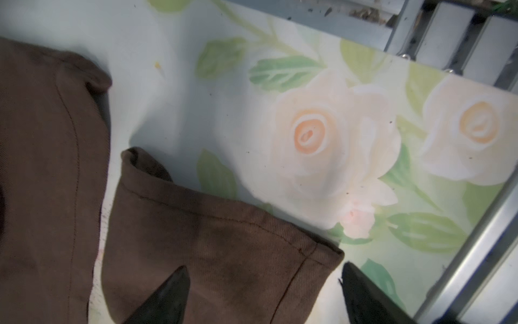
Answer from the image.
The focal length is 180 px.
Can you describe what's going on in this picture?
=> Brown fabric with stitched edges lies on a pale, flower-patterned surface, with one corner of it near the dark tips of a gripper. More brown fabric is at the left, and a metallic, slatted structure shows along the upper right and right side.
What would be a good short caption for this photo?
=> Gripper reaching toward brown cloth on a floral surface
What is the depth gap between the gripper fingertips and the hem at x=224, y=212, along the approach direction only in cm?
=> 4cm
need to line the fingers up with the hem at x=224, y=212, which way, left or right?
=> Left
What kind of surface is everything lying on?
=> It's a pale surface printed with large flowers and green leaves.
